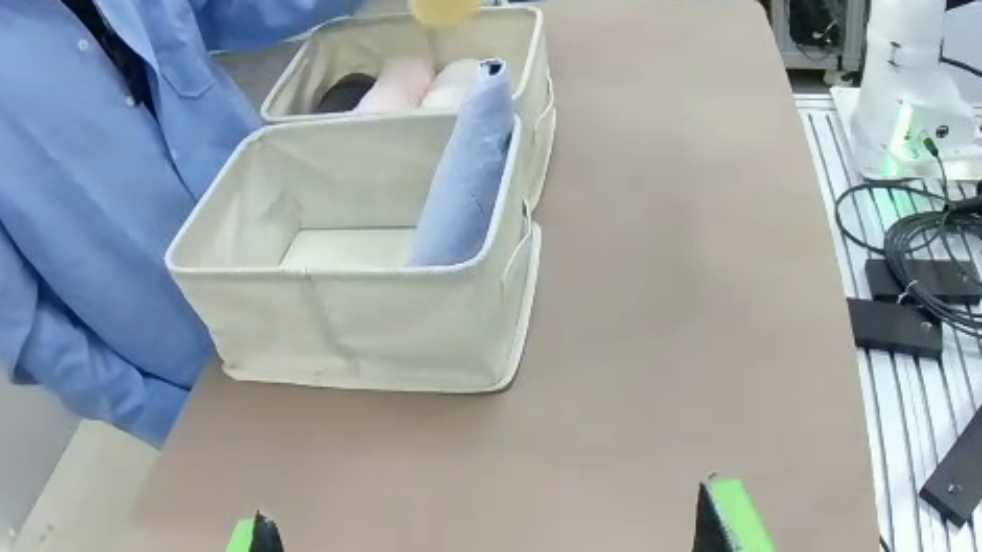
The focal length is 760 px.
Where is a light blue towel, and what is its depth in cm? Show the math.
Location: (464, 187)
Opposite edges: (441, 159), (500, 178)
Apparent span = √((500 - 441)² + (178 - 159)²) = 62 px
Actual span ≈ 5.4 cm
Depth = focal length · actual span / apparent span = 760 · 5.4 / 62 = 66.2 cm
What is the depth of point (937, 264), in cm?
76.0
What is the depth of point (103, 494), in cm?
181.7
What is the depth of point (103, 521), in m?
1.753
